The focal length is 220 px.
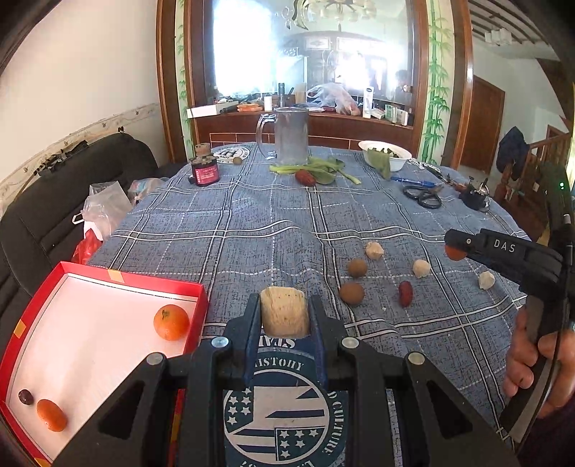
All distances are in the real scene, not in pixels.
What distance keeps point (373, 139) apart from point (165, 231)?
37.05 inches

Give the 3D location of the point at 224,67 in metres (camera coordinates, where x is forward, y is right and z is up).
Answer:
(1.043, -0.389, 1.116)

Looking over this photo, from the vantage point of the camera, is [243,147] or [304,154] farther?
[243,147]

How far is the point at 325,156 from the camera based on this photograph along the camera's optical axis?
57.5 cm

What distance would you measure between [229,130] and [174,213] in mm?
909

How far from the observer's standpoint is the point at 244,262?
26.9 centimetres

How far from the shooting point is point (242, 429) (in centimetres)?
12.2

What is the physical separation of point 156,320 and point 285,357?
0.388 ft

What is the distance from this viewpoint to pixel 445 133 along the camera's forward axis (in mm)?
859

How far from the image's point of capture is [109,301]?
0.649 feet

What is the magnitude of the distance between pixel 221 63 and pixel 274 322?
1560 millimetres

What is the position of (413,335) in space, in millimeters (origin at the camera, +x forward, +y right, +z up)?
(183, 129, -93)

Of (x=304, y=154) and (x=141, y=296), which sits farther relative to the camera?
(x=304, y=154)

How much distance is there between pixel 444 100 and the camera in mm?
748

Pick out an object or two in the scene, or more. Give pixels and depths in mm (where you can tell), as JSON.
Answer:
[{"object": "round orange tangerine", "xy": [171, 323], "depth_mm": 166}, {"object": "small dark berry", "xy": [24, 397]}]

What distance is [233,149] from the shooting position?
2.009 ft

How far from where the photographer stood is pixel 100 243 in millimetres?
559

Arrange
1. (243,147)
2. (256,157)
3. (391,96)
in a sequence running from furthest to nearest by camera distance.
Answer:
(391,96) → (243,147) → (256,157)
